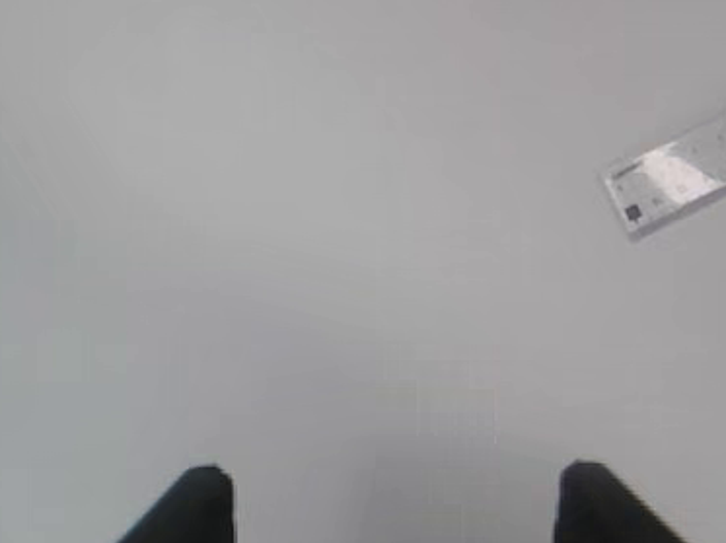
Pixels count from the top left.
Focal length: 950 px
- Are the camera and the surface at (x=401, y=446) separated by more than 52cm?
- No
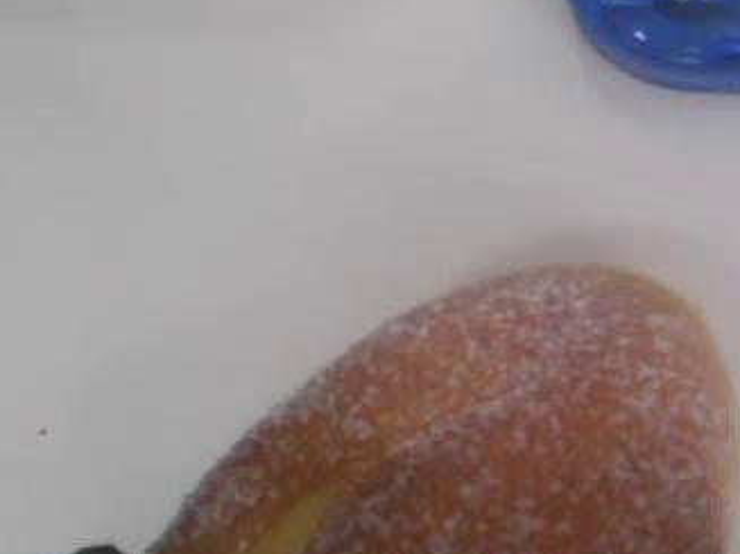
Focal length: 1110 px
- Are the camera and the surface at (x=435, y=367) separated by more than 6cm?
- Yes
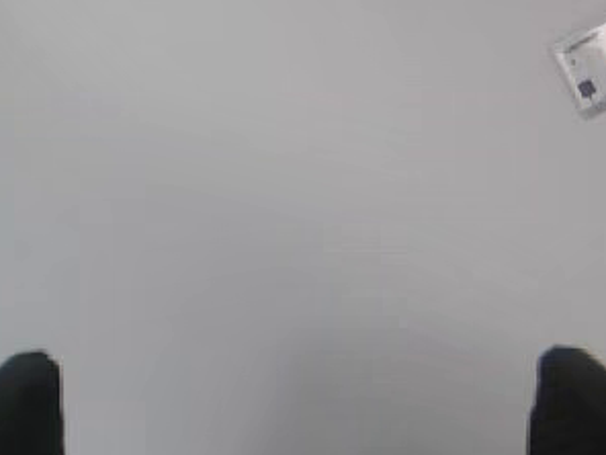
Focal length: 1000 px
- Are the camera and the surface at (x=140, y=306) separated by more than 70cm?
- No
